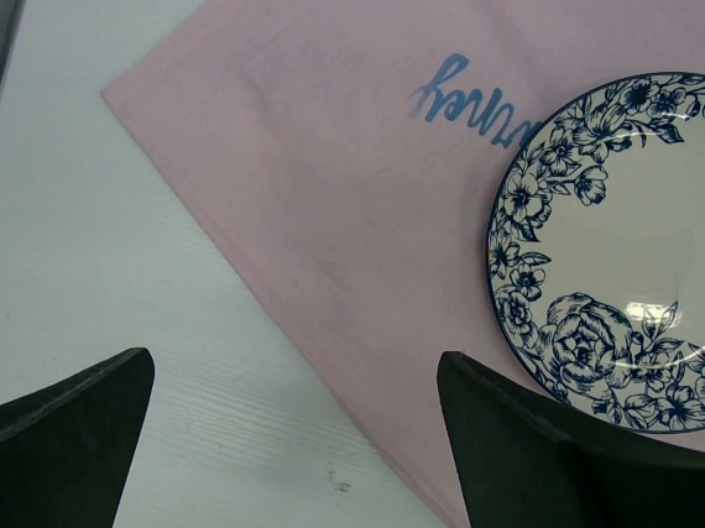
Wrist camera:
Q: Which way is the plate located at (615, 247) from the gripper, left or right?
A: Right
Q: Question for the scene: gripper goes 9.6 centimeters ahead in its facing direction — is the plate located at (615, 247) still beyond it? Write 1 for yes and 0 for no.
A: 1
